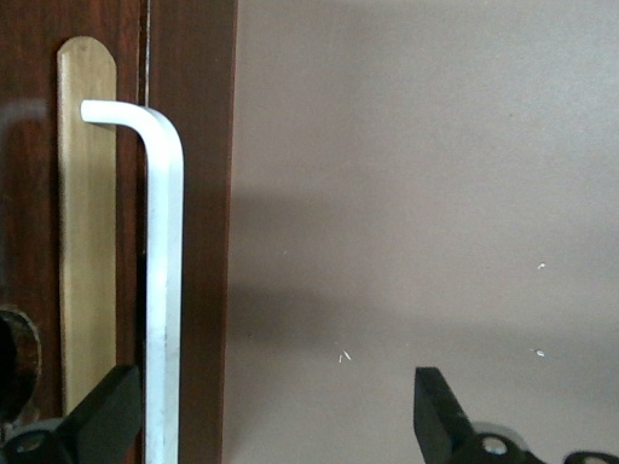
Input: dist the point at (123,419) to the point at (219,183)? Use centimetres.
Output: 17.6 centimetres.
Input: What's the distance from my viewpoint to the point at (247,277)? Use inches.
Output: 12.7 inches.
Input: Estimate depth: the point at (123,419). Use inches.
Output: 5.5 inches.
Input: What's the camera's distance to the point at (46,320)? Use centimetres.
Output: 15.0 centimetres.
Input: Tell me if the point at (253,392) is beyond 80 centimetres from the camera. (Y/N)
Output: N.
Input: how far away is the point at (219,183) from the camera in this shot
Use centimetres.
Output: 29.3 centimetres.
